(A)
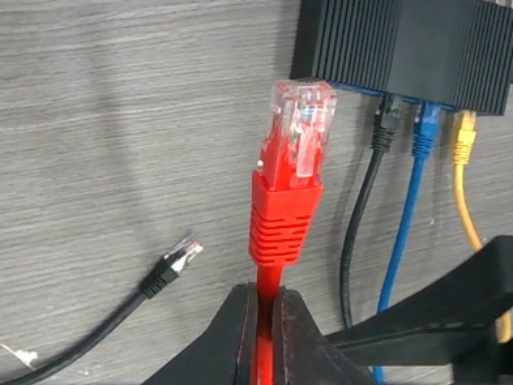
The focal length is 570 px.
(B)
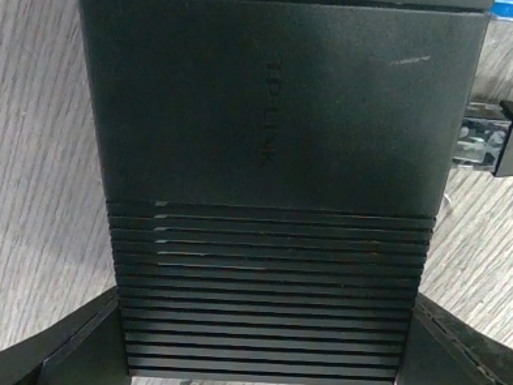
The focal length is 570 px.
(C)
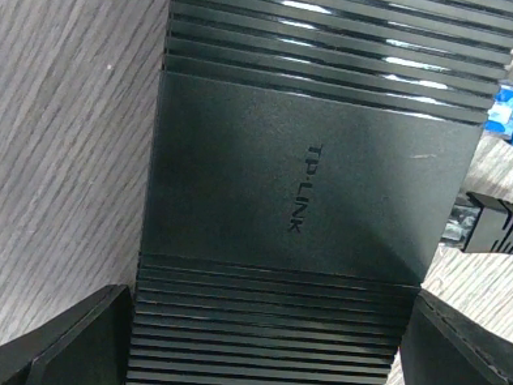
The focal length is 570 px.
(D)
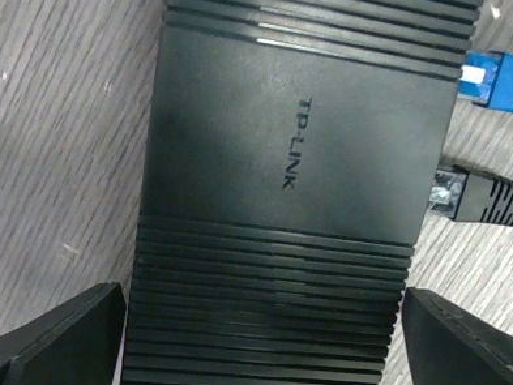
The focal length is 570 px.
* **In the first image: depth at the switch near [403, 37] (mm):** 327
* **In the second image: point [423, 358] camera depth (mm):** 109
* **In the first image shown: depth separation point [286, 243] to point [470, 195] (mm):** 270
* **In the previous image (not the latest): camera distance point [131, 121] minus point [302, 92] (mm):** 27
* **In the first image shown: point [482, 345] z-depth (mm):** 222
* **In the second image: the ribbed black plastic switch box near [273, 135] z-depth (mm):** 100
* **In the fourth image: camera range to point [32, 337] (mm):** 104
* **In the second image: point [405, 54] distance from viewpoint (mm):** 92
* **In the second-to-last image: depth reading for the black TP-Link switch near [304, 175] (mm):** 112
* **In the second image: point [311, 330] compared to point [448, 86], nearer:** point [448, 86]
